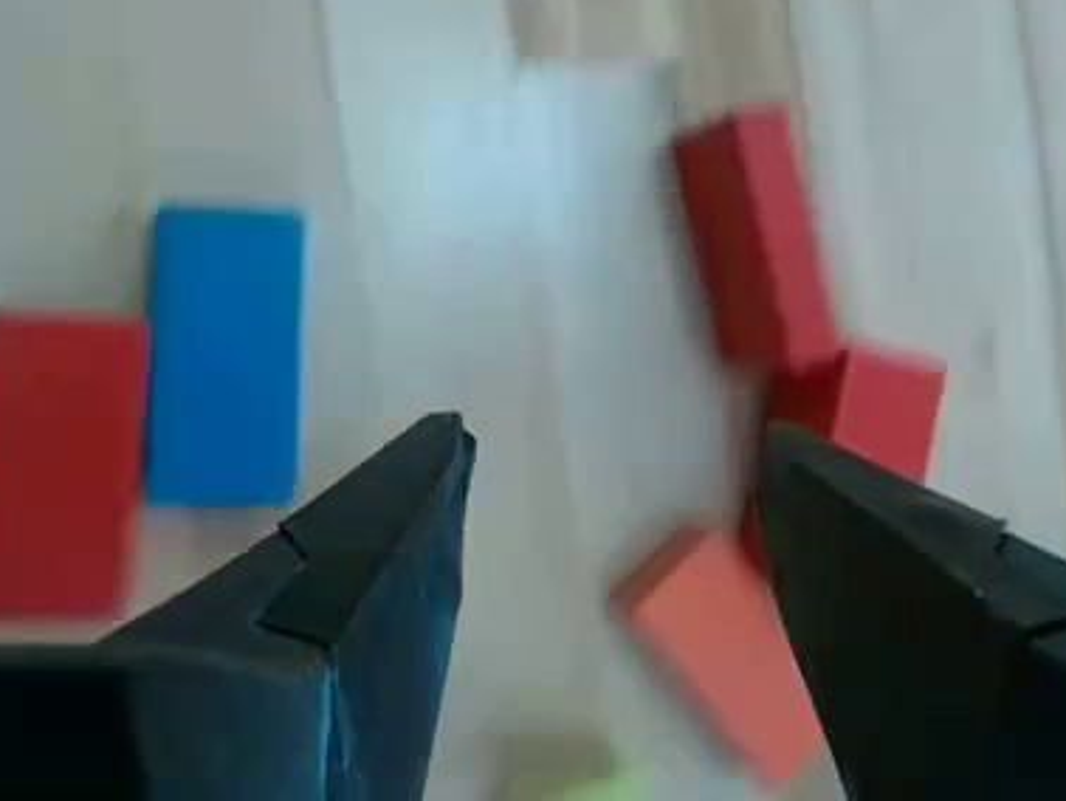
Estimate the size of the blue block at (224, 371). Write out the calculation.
Real size ≈ 6.0 cm
Edges: (221, 502), (228, 209)
Size in the image = sqrt((228 - 221)^2 + (502 - 209)^2) = 293 px
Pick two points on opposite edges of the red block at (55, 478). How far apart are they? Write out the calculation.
Real size ≈ 5.8 cm
Edges: (45, 616), (68, 315)
Size in the image = sqrt((68 - 45)^2 + (616 - 315)^2) = 302 px
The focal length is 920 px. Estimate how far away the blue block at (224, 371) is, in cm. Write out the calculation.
Distance = focal length * real size / size in the image = 920 * 6.0 / 293 = 18.8 cm
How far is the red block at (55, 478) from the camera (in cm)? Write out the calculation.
Distance = focal length * real size / size in the image = 920 * 5.8 / 302 = 17.7 cm
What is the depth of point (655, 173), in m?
0.230
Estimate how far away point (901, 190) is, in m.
0.252
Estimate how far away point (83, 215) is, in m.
0.191
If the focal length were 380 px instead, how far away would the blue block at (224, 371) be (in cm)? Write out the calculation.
Distance = focal length * real size / size in the image = 380 * 6.0 / 293 = 7.8 cm
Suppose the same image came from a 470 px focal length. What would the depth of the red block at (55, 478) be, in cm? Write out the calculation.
Distance = focal length * real size / size in the image = 470 * 5.8 / 302 = 9.0 cm
